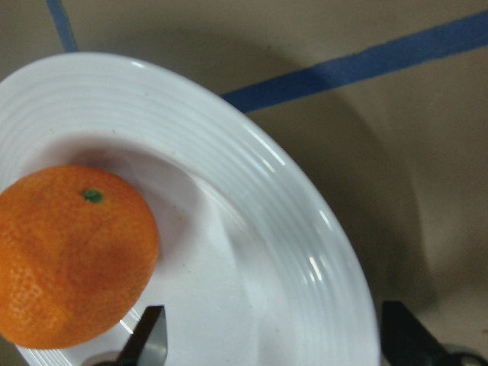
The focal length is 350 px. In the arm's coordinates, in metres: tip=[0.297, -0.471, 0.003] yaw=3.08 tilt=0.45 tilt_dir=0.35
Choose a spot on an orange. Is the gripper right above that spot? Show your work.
Orange: at (72, 255)
Spot straight below the gripper: (271, 310)
Gap right in the picture ≈ -0.055 m
Gap up in the picture ≈ 0.044 m
Picture right, in the arm's axes = (cos(yaw), sin(yaw)) = (cos(3.08), sin(3.08)) = (-0.998, 0.062)
Picture up, in the arm's axes = (-sin(yaw), cos(yaw)) = (-0.062, -0.998)
Move = gap right × picture right + gap up × picture up = -0.055 × (-0.998, 0.062) + 0.044 × (-0.062, -0.998) = (0.052, -0.047) m
Goal = tip + move = (0.297, -0.471) + (0.052, -0.047) = (0.349, -0.518) m
Distance to move = √(0.052² + (-0.047)²) = 0.070 m
Lined up (within 0.02 m)? 0.070 ≥ 0.02, so no
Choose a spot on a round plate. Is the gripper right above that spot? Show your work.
Round plate: at (252, 167)
Spot straight below the gripper: (271, 310)
Gap right in the picture ≈ 0.002 m
Gap up in the picture ≈ 0.073 m
Picture right, in the arm's axes = (cos(yaw), sin(yaw)) = (cos(3.08), sin(3.08)) = (-0.998, 0.062)
Picture up, in the arm's axes = (-sin(yaw), cos(yaw)) = (-0.062, -0.998)
Move = gap right × picture right + gap up × picture up = 0.002 × (-0.998, 0.062) + 0.073 × (-0.062, -0.998) = (-0.007, -0.073) m
Goal = tip + move = (0.297, -0.471) + (-0.007, -0.073) = (0.290, -0.544) m
Distance to move = √((-0.007)² + (-0.073)²) = 0.073 m
Lined up (within 0.02 m)? 0.073 ≥ 0.02, so no
